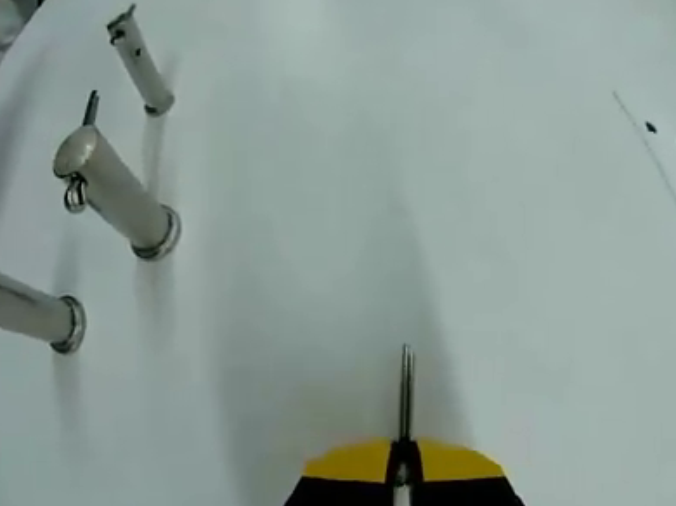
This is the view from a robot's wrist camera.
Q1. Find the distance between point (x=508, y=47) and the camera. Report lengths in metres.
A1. It's roughly 0.194 m from the lens.

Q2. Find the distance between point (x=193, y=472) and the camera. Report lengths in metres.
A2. It's roughly 0.115 m from the lens.

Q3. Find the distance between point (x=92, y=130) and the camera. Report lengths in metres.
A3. It's roughly 0.092 m from the lens.

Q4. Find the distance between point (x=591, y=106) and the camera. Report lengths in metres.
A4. It's roughly 0.176 m from the lens.

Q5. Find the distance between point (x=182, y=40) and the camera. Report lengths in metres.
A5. It's roughly 0.205 m from the lens.

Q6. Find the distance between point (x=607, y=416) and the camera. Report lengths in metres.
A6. It's roughly 0.114 m from the lens.

